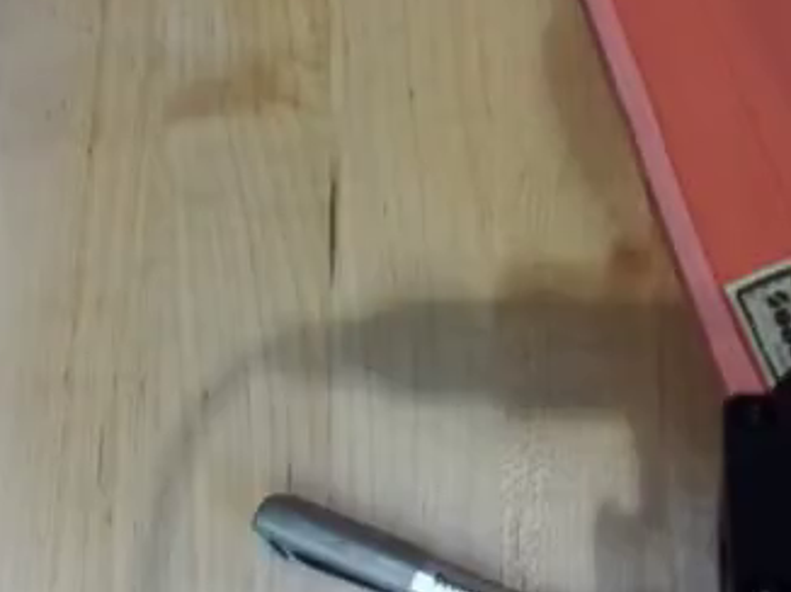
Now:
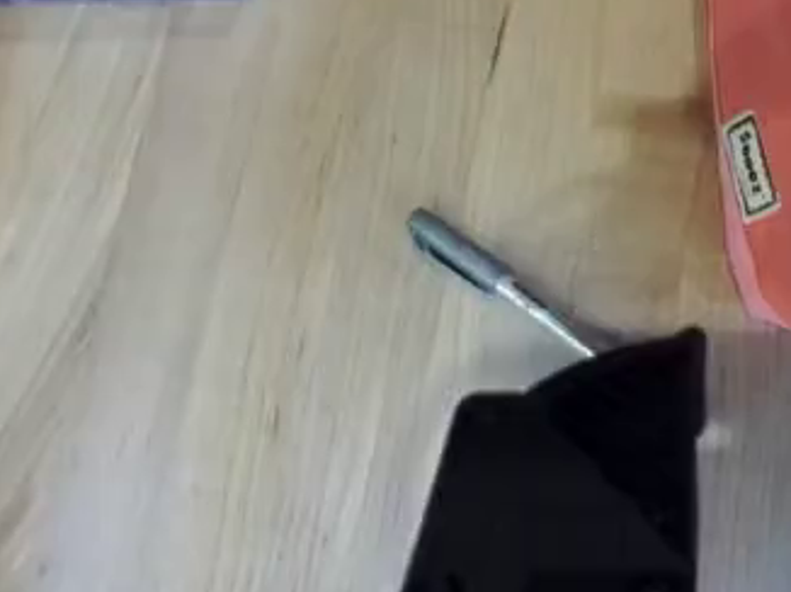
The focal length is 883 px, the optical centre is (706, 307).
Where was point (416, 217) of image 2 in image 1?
[265, 512]
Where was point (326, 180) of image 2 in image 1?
[113, 481]
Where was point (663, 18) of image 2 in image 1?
[561, 143]
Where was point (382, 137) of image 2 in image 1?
[186, 397]
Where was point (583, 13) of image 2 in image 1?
[446, 156]
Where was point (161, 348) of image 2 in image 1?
out of view
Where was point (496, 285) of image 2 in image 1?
[409, 585]
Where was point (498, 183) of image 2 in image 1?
[377, 427]
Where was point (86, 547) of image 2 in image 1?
out of view
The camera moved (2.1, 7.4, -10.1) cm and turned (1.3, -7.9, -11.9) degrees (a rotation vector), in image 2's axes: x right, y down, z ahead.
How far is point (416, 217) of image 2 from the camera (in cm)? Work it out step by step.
In image 1: (265, 512)
Lens distortion: small
With the camera's turn undone = (265, 512) rotated by (-1.3, 7.9, 11.9) degrees = (374, 442)
Shift in y = 442 - 217 = 225 px
Pixels from centre = 442 - 307 = 135 px
Depth = (focal length × move down - pixels from centre × move ahead) / shift = (883 × 7.4 - 135 × (-10.1)) / 225 = (6534.2 - (-1363.5)) / 225 = 7897.7 / 225 = 35.1 cm
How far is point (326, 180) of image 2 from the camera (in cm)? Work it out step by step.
In image 1: (113, 481)
Lens distortion: small
With the camera's turn undone = (113, 481) rotated by (-1.3, 7.9, 11.9) degrees = (251, 382)
Shift in y = 382 - 180 = 202 px
Pixels from centre = 382 - 307 = 75 px
Depth = (focal length × move down - pixels from centre × move ahead) / shift = (883 × 7.4 - 75 × (-10.1)) / 202 = (6534.2 - (-757.5)) / 202 = 7291.7 / 202 = 36.1 cm
